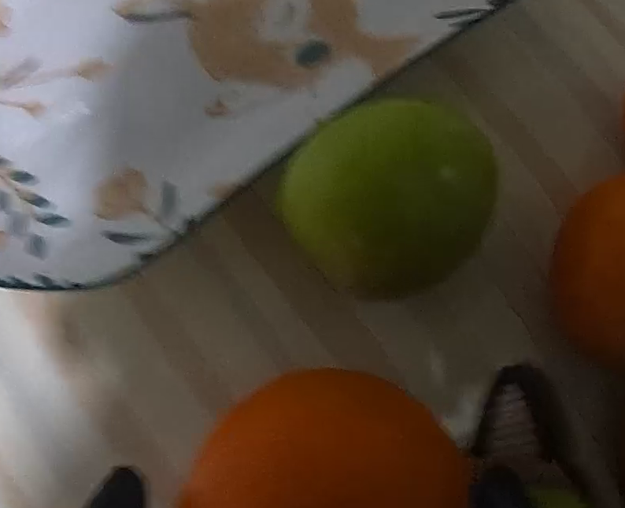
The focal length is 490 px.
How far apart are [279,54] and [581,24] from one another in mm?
113

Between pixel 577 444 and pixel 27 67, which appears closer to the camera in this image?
pixel 577 444

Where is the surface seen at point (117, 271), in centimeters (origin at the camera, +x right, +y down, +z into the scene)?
(-5.7, 0.4, 13.4)

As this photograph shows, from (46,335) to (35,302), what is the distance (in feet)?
0.039

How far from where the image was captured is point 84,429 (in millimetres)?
135

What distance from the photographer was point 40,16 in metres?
0.150

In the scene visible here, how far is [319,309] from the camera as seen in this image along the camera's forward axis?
0.447 ft

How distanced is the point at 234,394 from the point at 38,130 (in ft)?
0.368

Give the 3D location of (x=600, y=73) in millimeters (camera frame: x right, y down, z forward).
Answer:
(102, -70, 144)

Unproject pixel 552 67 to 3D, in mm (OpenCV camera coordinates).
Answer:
(82, -68, 145)

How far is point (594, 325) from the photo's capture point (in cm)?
10.7

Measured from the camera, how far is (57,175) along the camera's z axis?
0.142 m

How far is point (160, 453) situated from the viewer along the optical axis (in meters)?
0.132

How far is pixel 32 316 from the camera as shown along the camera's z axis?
5.52 inches

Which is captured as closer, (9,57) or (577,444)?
(577,444)

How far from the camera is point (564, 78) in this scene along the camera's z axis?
0.144 m

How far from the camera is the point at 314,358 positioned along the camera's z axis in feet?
0.441

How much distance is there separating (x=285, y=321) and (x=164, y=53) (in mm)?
96

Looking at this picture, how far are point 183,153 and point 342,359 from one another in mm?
77

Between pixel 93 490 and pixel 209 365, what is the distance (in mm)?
60
